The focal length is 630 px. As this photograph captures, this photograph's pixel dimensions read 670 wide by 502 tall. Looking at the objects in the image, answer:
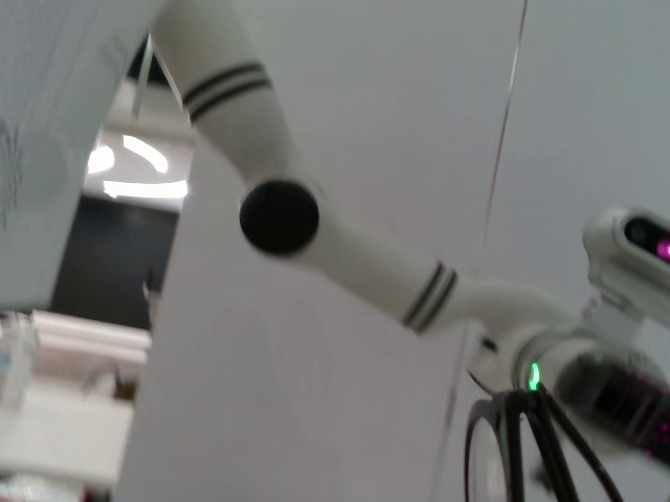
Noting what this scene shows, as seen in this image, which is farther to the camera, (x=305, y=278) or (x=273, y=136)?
(x=305, y=278)

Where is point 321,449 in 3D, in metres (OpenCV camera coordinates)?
(-0.024, 0.239, 0.772)

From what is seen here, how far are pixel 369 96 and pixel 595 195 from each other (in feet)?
1.020

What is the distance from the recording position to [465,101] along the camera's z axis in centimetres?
80.3

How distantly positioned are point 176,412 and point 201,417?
0.100 feet

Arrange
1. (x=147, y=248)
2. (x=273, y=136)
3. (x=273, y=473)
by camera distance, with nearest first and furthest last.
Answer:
(x=273, y=136) < (x=273, y=473) < (x=147, y=248)

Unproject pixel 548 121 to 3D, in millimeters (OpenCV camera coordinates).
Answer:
(260, -166, 807)

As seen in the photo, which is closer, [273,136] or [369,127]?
[273,136]

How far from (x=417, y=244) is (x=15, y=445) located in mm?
594

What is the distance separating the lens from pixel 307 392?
2.541 feet

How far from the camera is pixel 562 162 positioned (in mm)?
805

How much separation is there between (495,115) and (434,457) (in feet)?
1.417

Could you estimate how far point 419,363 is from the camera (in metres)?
0.779

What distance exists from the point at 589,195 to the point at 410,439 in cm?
37.9

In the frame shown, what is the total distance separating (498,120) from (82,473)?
2.275ft

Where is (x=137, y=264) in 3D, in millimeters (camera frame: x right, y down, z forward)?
(-1005, 57, 3131)

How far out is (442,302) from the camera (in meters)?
0.492

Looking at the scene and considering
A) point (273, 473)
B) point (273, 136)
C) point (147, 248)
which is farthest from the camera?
point (147, 248)

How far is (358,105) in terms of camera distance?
797 mm

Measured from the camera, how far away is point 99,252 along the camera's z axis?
315.5 centimetres

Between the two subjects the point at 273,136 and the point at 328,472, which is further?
the point at 328,472

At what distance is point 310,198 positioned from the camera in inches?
18.00

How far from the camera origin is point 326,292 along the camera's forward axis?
0.780 meters
